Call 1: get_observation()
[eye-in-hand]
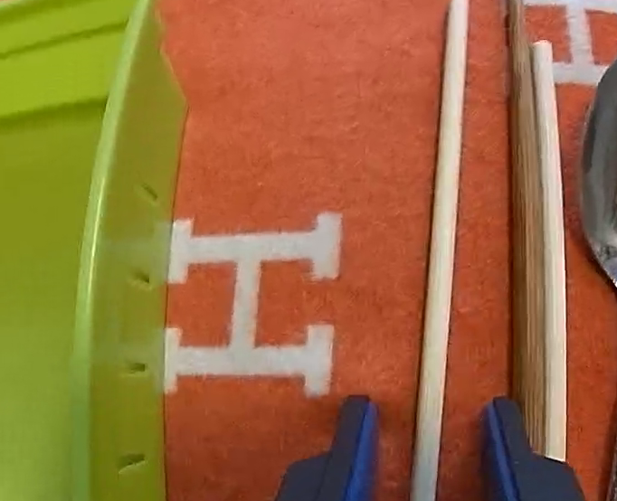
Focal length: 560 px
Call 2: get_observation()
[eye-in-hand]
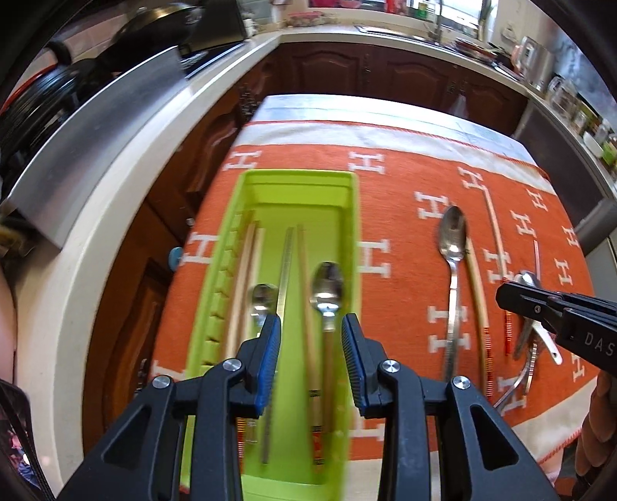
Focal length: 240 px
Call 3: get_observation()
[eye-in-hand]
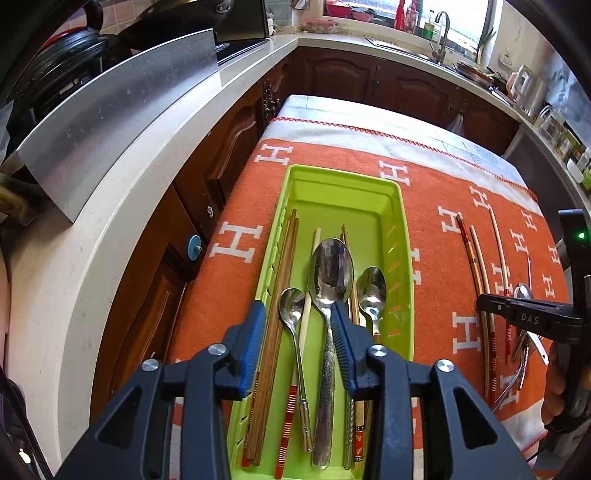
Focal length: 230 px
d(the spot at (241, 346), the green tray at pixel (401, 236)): 16.8 centimeters
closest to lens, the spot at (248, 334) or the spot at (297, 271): the spot at (248, 334)
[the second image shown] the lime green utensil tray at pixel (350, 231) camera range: 21.2 centimeters
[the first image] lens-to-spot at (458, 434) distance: 12.1 centimeters
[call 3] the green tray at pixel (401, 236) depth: 19.1 centimeters
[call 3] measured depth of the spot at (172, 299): 26.9 centimeters
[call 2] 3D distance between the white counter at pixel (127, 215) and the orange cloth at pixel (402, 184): 32.3 centimeters
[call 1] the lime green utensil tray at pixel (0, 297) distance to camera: 15.1 centimeters
